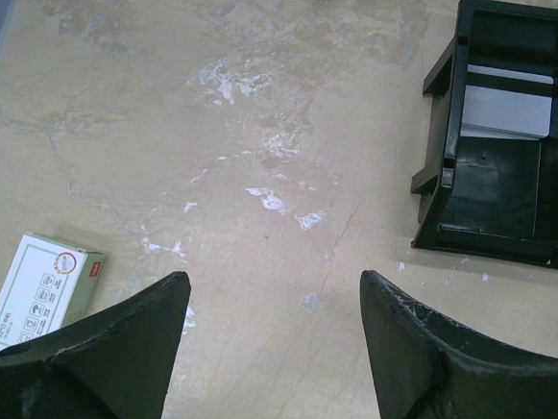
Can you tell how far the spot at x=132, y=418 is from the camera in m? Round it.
approx. 0.09 meters
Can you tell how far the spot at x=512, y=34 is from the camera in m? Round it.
approx. 0.28 meters
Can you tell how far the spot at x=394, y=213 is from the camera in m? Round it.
approx. 0.32 meters
